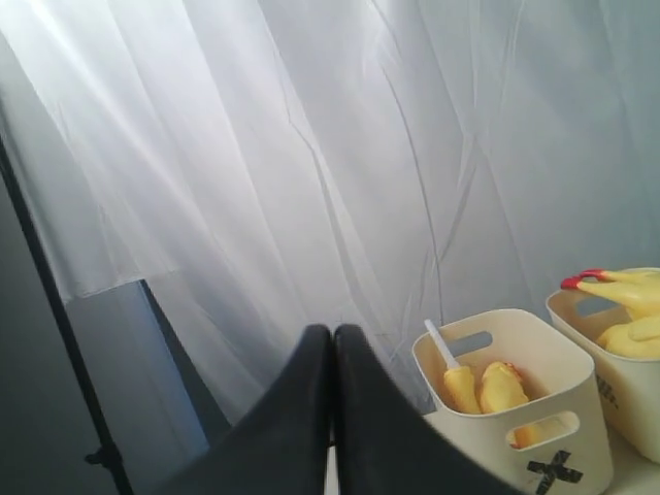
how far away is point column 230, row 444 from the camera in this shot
2.7 inches
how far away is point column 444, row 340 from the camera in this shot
30.5 inches
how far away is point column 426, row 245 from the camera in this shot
35.8 inches
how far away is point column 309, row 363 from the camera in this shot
3.7 inches
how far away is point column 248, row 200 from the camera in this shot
35.7 inches
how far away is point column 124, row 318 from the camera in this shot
41.8 inches
